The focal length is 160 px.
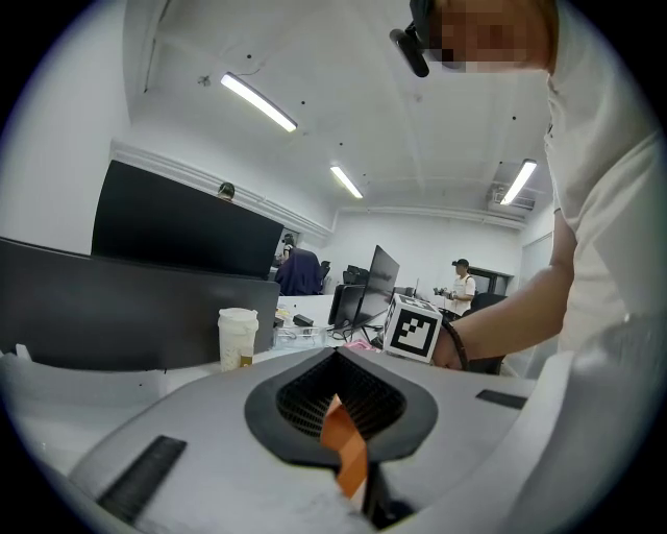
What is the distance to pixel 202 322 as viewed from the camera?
1.015 feet

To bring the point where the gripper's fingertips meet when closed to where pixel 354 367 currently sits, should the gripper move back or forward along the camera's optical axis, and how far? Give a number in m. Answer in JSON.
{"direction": "back", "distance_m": 0.033}

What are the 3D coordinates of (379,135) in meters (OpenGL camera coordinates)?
(0.819, 2.349, -2.247)

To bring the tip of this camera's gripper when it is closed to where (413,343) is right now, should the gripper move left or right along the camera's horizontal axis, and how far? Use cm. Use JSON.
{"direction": "right", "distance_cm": 9.3}

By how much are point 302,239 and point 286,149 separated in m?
2.359

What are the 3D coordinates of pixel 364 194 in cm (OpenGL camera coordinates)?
(91.1, 217.5, -440.2)

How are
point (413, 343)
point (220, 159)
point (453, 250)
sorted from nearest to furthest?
point (413, 343) → point (220, 159) → point (453, 250)

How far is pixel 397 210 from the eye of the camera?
374.5 cm

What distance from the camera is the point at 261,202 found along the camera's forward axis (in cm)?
296.2

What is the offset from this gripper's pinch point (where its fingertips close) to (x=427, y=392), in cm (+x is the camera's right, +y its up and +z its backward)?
(2.7, 0.6, 6.5)

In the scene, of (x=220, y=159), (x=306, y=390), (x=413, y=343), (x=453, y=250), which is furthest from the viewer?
(x=453, y=250)

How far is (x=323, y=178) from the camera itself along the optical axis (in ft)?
13.103

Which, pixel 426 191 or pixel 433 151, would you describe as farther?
pixel 426 191

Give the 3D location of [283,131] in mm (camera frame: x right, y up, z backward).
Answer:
(-974, 2659, -2446)

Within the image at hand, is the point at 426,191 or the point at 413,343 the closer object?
the point at 413,343

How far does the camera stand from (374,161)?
2981 millimetres

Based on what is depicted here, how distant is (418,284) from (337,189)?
3.433 meters

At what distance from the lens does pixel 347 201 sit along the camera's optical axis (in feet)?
15.296

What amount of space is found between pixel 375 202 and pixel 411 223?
1169mm

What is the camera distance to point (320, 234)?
4.740 m

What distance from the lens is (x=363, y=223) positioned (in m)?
4.385

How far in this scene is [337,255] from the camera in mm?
4659

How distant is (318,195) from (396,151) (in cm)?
235.6

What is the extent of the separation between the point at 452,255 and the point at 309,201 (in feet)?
12.556

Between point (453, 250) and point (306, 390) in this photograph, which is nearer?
point (306, 390)

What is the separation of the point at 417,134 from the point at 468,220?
2399 mm

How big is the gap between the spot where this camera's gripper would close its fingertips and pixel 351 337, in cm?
68.8
